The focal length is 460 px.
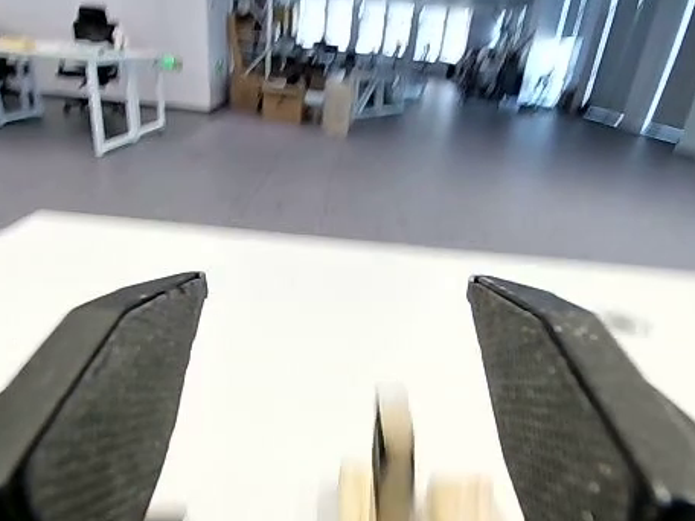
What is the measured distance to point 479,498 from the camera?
0.255m

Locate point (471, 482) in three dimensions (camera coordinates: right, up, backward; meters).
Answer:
(0.072, -0.128, -0.265)

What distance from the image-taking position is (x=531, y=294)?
7.9 centimetres

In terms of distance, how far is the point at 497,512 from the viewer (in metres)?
0.248

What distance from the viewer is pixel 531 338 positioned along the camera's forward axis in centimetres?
7.2

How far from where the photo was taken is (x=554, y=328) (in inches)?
2.68

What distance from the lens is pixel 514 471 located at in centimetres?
7.9

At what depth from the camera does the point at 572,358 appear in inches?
2.51

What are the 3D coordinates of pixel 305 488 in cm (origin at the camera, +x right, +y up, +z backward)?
(-2.6, -14.0, -28.3)

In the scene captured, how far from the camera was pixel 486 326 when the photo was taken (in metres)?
0.091

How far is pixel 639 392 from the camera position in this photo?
6.1cm

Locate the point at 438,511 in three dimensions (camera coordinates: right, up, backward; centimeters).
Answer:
(4.9, -13.7, -25.1)
